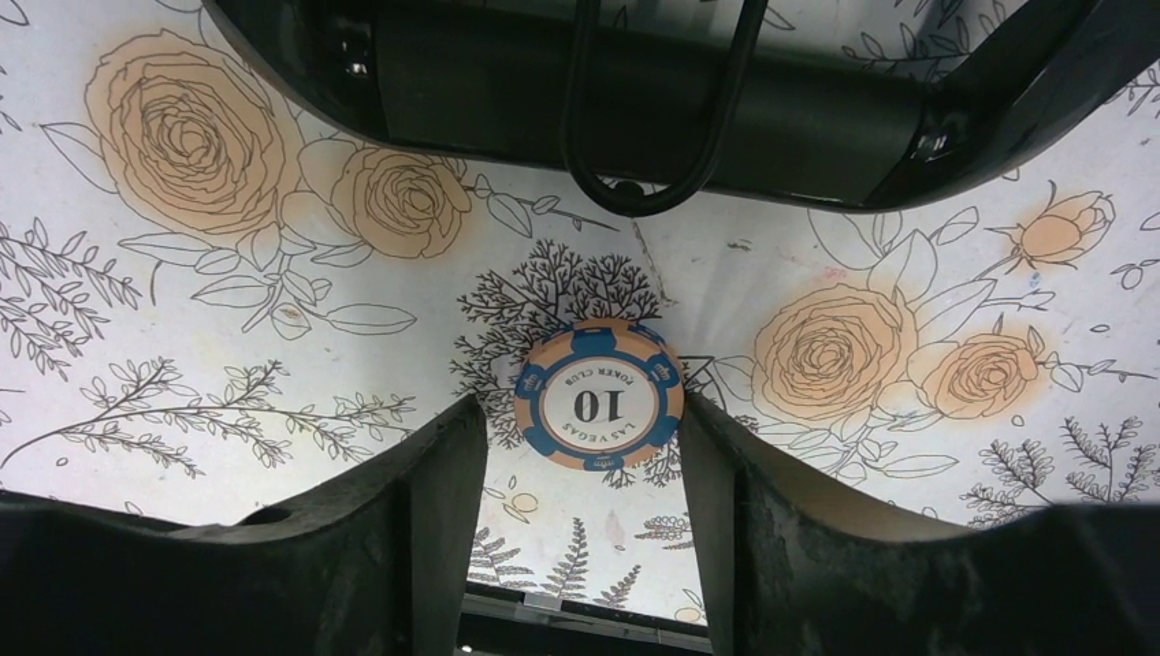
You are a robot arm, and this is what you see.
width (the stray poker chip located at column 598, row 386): 39 mm
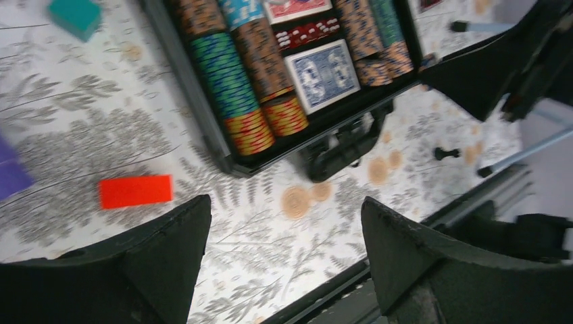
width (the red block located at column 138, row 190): 24 mm
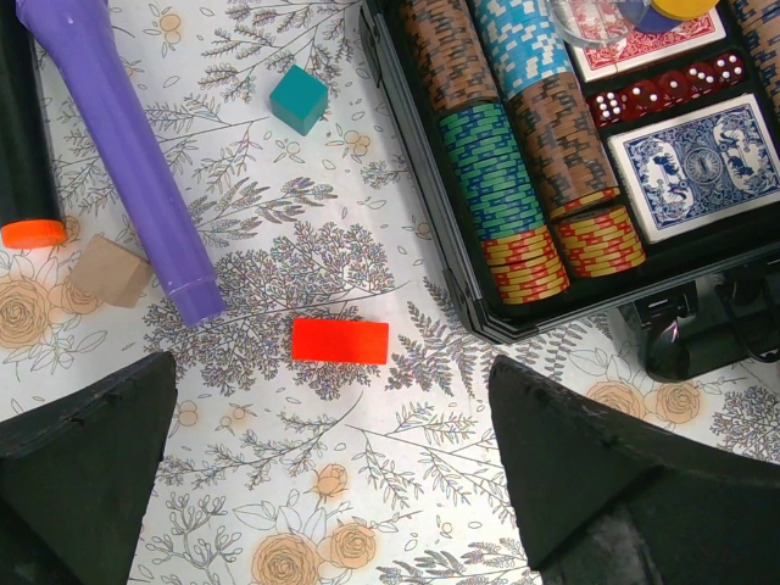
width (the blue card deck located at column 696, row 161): 63 mm
